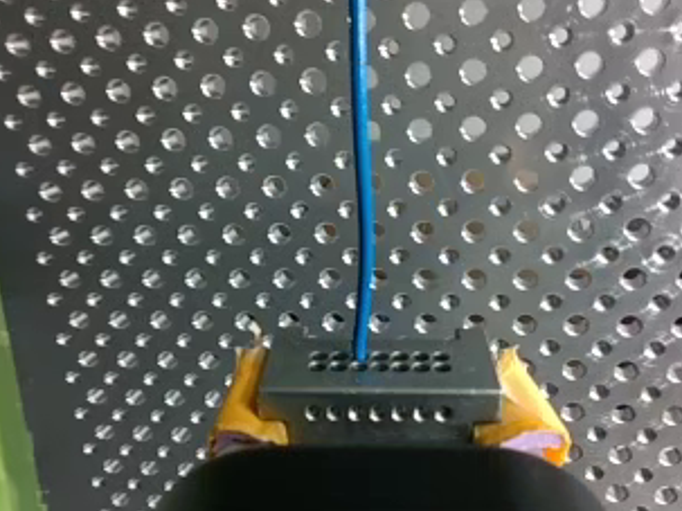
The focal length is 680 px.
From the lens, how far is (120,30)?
26.9cm

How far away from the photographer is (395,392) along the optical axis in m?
0.111

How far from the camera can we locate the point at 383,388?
4.41 inches

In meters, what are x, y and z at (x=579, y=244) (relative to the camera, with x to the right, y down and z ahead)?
(0.092, -0.004, 0.258)

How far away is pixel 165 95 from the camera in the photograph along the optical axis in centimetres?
27.5

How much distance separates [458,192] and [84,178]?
157 mm

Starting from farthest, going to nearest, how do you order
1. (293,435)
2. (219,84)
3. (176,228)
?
(176,228) → (219,84) → (293,435)

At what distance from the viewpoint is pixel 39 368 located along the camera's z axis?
33.2 cm

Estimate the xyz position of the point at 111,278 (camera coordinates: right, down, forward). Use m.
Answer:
(-0.103, 0.010, 0.309)

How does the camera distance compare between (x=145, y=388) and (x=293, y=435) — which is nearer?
(x=293, y=435)

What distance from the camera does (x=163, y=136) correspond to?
28.0 centimetres

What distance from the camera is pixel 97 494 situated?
1.153 ft

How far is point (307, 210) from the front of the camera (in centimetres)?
27.7

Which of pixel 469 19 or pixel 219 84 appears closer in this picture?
pixel 469 19

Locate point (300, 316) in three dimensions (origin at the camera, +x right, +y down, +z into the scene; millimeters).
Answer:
(-18, 26, 293)

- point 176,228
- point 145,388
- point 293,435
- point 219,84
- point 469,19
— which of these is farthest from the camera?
point 145,388

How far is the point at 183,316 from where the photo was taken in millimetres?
306

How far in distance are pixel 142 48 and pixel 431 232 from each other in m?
0.133

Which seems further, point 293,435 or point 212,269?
point 212,269

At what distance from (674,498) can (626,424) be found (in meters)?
0.043

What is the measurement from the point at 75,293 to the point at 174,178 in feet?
0.252

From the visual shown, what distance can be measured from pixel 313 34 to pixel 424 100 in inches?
1.86

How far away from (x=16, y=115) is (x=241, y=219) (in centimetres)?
10.3
